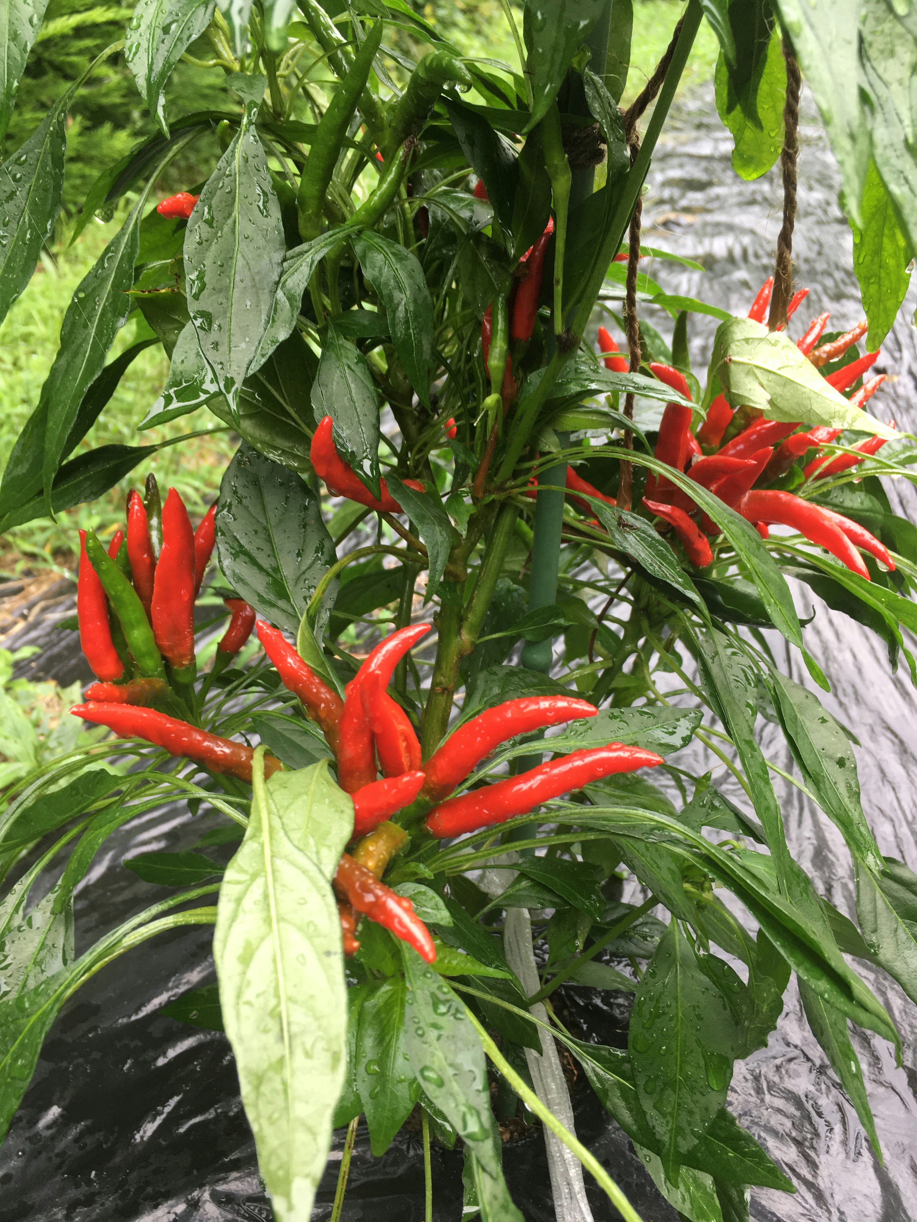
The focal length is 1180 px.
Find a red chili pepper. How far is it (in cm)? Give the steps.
Location: (533, 790)
Edge pixels: (428, 826), (660, 755)
Span in the image = √((660 − 428)² + (826 − 755)²) = 243 px
Real span ≈ 6.5 cm
Depth = focal length × real span ÷ span in the image = 1180 × 6.5 ÷ 243 = 31.6 cm
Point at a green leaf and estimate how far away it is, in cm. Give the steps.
Location: (234, 254)
Edge pixels: (231, 411), (248, 78)
Span in the image = √((248 − 231)² + (411 − 78)²) = 333 px
Real span ≈ 8.3 cm
Depth = focal length × real span ÷ span in the image = 1180 × 8.3 ÷ 333 = 29.4 cm
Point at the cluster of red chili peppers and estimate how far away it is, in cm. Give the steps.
Location: (761, 454)
Edge pixels: (567, 478), (873, 454)
Span in the image = √((873 − 567)² + (478 − 454)²) = 307 px
Real span ≈ 10.1 cm
Depth = focal length × real span ÷ span in the image = 1180 × 10.1 ÷ 307 = 38.8 cm
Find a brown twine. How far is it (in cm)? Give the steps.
Location: (787, 196)
Edge pixels: (780, 325), (787, 39)
Span in the image = √((787 − 780)² + (325 − 39)²) = 286 px
Real span ≈ 7.8 cm
Depth = focal length × real span ÷ span in the image = 1180 × 7.8 ÷ 286 = 32.2 cm
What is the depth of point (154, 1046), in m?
0.51
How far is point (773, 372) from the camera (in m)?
0.33
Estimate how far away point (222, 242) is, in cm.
29.5
